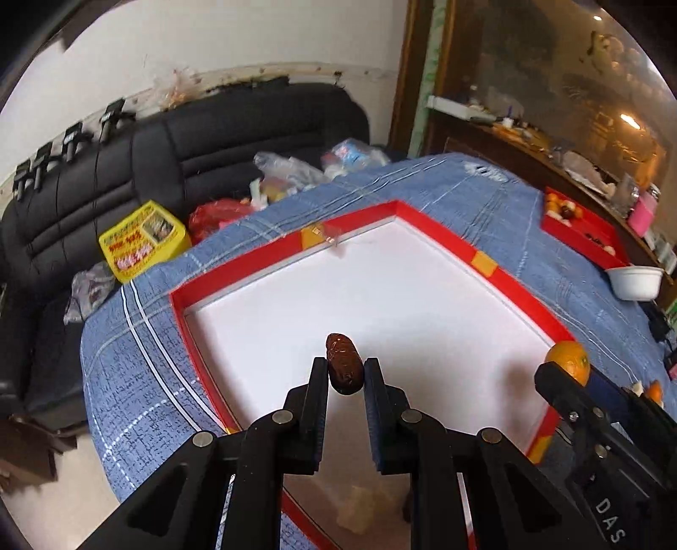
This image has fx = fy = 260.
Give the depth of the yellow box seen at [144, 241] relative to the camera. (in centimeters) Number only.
55.9
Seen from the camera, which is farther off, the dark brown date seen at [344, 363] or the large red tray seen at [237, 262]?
large red tray
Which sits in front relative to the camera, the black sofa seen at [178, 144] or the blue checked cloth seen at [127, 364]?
blue checked cloth
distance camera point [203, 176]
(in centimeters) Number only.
79.3
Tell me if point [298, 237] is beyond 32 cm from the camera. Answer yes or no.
No
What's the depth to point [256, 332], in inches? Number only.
7.2
